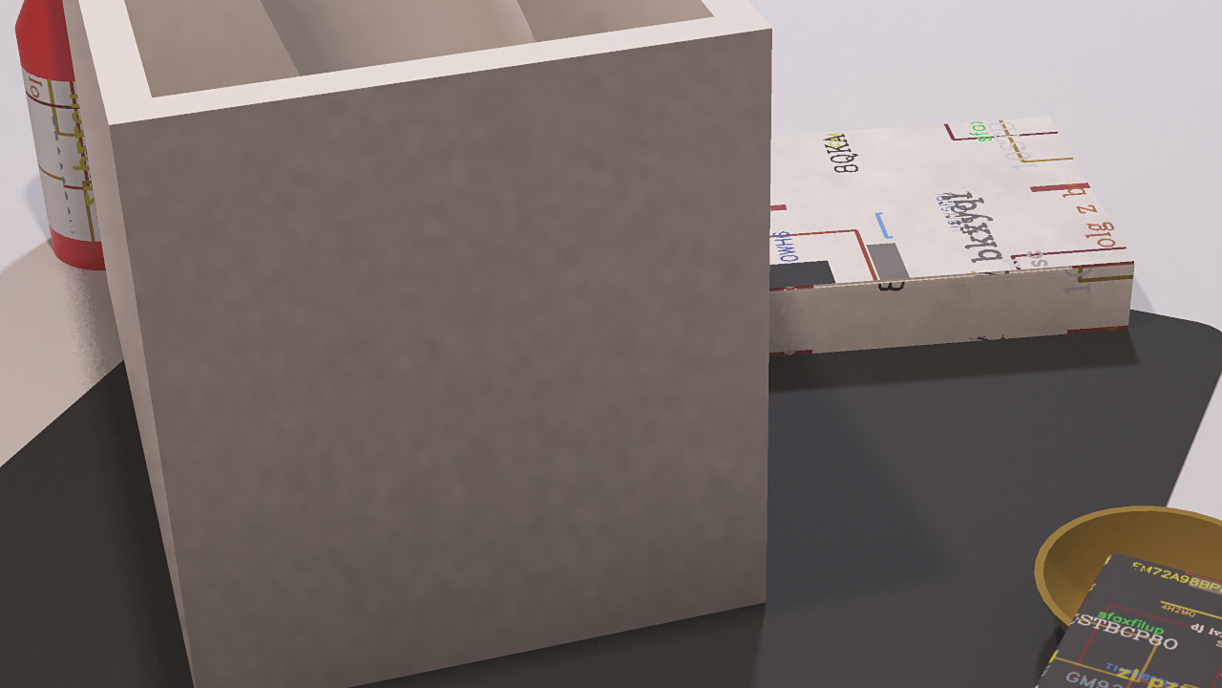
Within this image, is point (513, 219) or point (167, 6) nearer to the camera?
point (513, 219)

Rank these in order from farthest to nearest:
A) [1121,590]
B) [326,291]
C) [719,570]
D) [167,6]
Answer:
[167,6] > [719,570] > [326,291] > [1121,590]

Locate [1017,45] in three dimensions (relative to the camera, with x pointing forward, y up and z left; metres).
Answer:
(1.220, 0.156, -0.212)

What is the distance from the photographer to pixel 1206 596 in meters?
0.467

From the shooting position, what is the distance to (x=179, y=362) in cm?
71.0

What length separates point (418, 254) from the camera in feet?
2.345

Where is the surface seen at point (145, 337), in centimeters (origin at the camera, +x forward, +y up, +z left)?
(70.3, 0.2, 14.0)

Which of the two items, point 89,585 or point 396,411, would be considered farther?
point 89,585

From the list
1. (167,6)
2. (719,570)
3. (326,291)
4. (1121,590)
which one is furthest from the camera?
(167,6)

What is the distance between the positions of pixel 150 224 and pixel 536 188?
0.117m

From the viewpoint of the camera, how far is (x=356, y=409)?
73.6 centimetres

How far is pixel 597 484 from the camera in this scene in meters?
0.778

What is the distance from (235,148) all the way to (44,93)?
0.352 metres

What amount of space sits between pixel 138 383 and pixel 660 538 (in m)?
0.191

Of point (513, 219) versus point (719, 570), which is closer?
point (513, 219)

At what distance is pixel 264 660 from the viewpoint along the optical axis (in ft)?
2.546

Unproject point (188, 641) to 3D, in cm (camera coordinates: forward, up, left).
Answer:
(76.6, -9.8, 13.9)

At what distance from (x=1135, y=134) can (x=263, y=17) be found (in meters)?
0.431

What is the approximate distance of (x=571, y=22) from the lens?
2.961 feet

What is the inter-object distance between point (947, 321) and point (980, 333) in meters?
0.016

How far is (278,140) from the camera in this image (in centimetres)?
68.2

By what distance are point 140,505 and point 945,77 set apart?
0.502 metres

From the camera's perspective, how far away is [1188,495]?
876 mm
